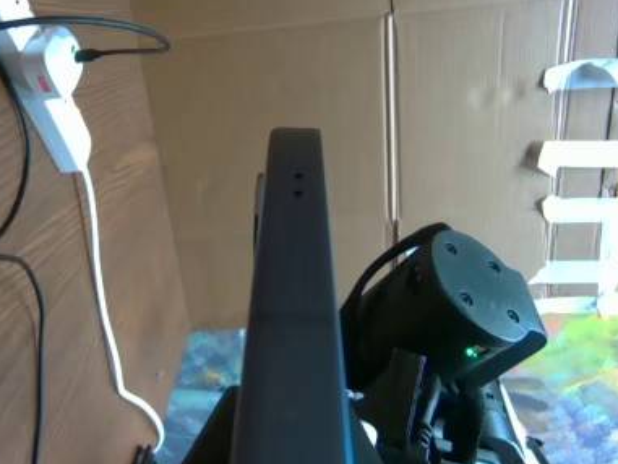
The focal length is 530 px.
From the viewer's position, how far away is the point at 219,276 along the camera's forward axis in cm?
107.2

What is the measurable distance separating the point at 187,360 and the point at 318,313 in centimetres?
110.6

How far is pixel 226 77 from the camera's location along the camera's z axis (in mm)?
920

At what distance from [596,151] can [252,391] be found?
3.604 feet

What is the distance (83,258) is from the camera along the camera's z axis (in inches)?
23.38

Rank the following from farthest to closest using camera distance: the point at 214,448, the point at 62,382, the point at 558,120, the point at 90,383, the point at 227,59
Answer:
the point at 558,120 > the point at 227,59 > the point at 90,383 > the point at 62,382 > the point at 214,448

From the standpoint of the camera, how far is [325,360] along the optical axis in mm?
75

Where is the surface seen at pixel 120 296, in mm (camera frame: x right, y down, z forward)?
(-260, 88, 705)

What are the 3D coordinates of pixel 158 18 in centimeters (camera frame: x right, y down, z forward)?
(-26.0, -36.6, 87.7)

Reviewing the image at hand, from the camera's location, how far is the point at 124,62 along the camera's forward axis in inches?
31.79

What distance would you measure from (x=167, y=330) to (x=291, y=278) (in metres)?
0.889

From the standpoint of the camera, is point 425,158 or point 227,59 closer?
point 227,59

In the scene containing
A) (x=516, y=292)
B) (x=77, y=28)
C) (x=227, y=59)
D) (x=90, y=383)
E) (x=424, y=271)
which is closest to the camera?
(x=424, y=271)

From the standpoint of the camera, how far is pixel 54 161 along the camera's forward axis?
21.26 inches

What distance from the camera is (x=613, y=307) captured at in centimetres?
114.4

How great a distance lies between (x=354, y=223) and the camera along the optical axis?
1038mm

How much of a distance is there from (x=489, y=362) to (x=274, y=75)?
76.6 cm

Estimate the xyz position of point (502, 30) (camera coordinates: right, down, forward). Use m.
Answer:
(0.325, -0.343, 0.919)

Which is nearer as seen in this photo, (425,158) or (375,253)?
(425,158)

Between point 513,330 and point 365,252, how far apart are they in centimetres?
83.3

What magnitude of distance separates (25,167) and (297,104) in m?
0.555

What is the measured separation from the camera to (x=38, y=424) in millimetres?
466

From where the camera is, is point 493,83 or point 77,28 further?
point 493,83
